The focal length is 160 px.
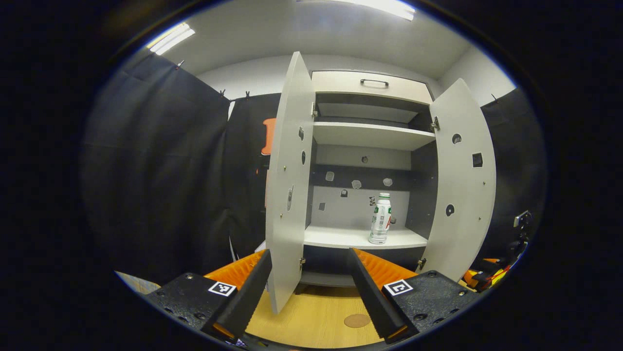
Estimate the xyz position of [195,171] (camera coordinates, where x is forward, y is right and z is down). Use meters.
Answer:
(0.763, -0.704, -0.043)

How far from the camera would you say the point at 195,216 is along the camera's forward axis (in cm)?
72.5

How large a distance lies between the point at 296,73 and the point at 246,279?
1.392 ft

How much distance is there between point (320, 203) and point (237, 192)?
2.047ft

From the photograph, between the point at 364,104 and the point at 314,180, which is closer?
the point at 364,104

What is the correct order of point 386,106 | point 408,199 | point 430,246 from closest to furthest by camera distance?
point 430,246
point 386,106
point 408,199

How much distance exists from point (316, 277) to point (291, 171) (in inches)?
18.97

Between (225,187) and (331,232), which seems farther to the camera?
(225,187)

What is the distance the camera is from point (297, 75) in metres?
0.299

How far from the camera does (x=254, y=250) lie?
39.61 inches

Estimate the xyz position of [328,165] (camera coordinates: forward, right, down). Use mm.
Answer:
(792, 91, -70)

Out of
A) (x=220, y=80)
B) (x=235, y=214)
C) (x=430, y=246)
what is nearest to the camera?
(x=430, y=246)

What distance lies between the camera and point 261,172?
1.027 metres

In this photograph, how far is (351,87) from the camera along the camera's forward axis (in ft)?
1.653

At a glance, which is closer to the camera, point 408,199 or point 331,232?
point 331,232

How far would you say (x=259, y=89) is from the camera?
3.760 ft

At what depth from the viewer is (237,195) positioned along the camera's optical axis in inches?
40.33

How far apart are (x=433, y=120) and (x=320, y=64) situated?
196.9cm

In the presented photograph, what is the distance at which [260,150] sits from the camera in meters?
1.040

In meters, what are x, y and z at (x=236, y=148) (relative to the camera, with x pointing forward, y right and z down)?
(1.051, -0.549, -0.242)

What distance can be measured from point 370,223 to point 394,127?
0.535 meters

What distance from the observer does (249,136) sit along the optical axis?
3.486 feet

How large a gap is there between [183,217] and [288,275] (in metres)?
0.716
